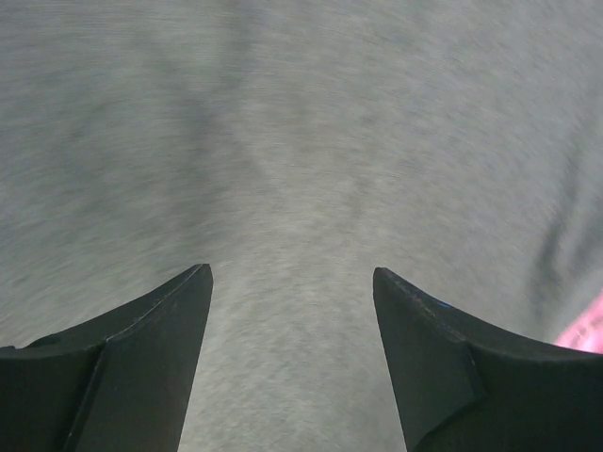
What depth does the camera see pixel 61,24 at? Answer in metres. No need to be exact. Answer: Approximately 0.14 m.
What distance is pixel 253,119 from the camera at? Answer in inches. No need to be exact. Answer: Roughly 7 in.
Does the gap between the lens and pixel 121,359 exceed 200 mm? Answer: nope
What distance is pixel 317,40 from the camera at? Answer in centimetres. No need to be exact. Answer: Approximately 18 cm.
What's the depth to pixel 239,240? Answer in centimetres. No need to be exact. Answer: Roughly 21 cm.
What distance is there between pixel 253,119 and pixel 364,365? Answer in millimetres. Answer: Just about 204 mm.
